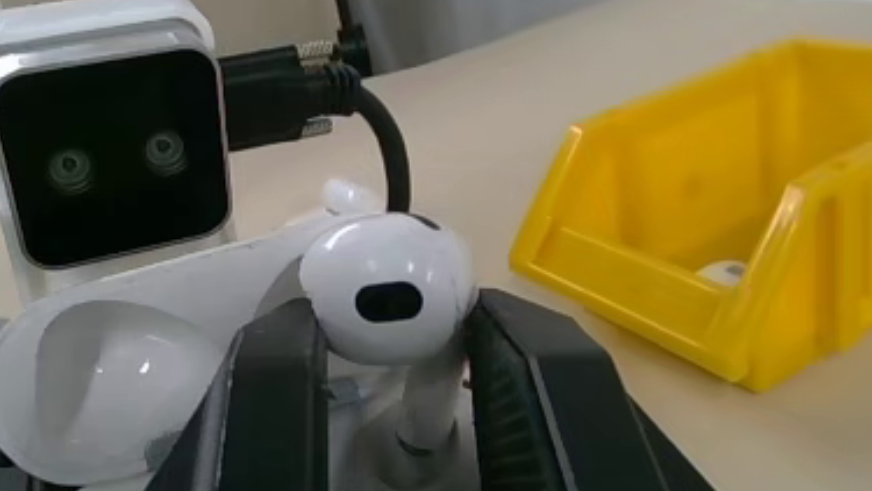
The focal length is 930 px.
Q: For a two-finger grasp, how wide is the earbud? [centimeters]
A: approximately 1.8 centimeters
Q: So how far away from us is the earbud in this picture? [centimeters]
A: approximately 9.6 centimeters
